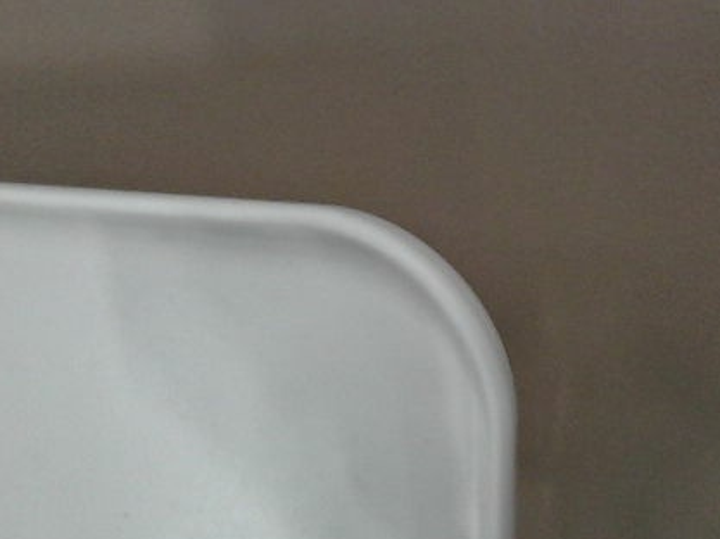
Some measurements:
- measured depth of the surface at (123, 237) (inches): 7.9
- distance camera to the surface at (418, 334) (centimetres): 17.7
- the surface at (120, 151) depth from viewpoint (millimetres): 198
